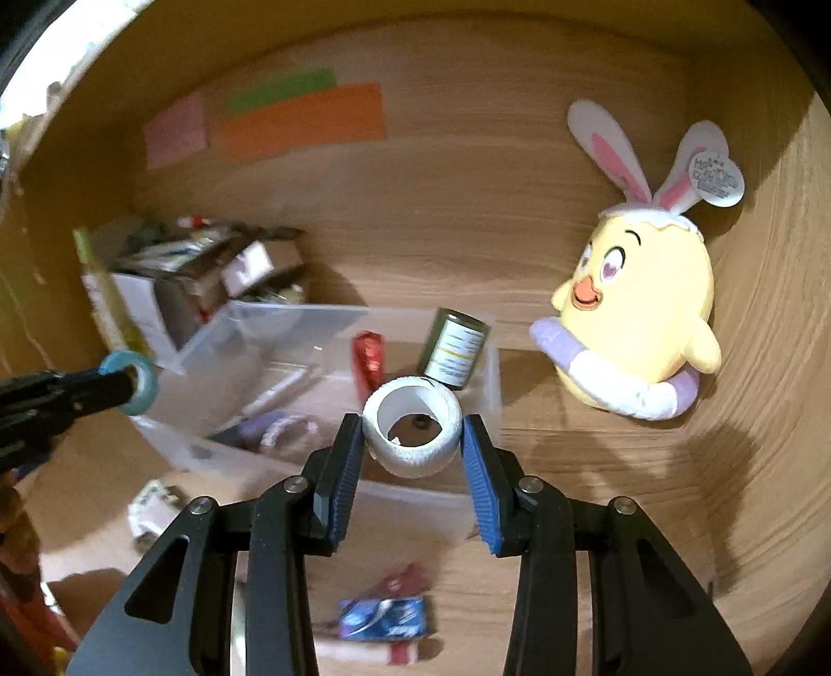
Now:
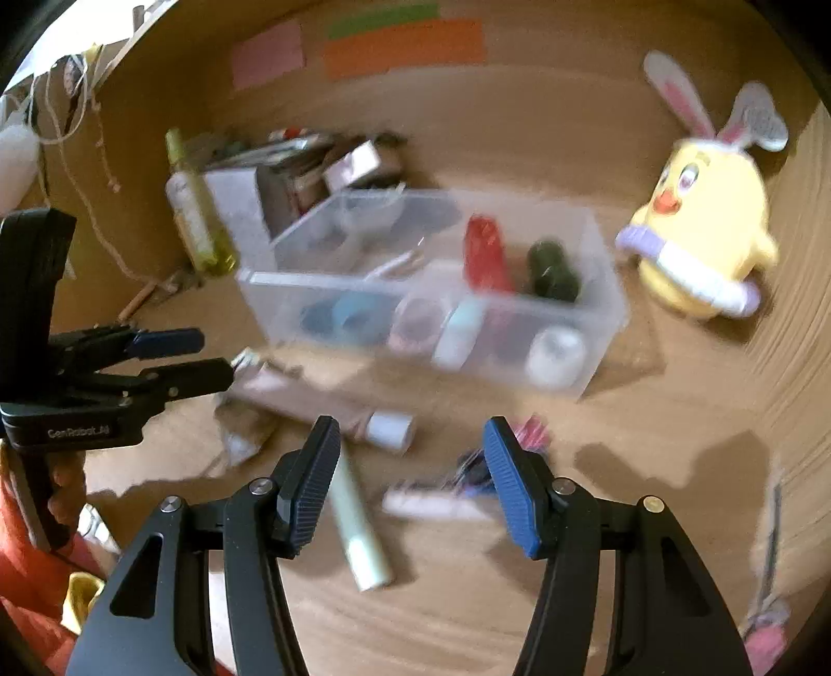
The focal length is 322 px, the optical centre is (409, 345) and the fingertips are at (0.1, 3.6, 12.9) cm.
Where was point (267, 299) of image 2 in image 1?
[164, 435]
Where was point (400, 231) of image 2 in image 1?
[298, 337]
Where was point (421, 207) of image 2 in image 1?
[311, 318]
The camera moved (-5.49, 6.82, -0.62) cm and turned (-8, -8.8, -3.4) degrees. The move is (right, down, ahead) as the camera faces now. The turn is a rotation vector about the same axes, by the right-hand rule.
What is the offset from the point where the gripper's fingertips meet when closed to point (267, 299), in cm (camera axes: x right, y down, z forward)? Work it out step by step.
Match in image 1: (164, 435)
Lens distortion: too large to triangulate
Estimated depth ≈ 22.2 cm
Right of the camera ≈ -10.6 cm
Down from the camera ≈ -3.4 cm
Offset = (right, down, depth) - fingertips = (-10.6, -3.4, 22.2) - (0.1, 3.6, 12.9) = (-10.7, -7.0, 9.3) cm
Between the fingers? no
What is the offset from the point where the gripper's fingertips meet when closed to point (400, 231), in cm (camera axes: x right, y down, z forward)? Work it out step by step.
Match in image 1: (298, 337)
Lens distortion: too large to triangulate
Estimated depth ≈ 32.4 cm
Right of the camera ≈ -1.0 cm
Down from the camera ≈ -12.0 cm
Offset = (right, down, depth) - fingertips = (-1.0, -12.0, 32.4) - (0.1, 3.6, 12.9) = (-1.1, -15.6, 19.5) cm
Between the fingers? no
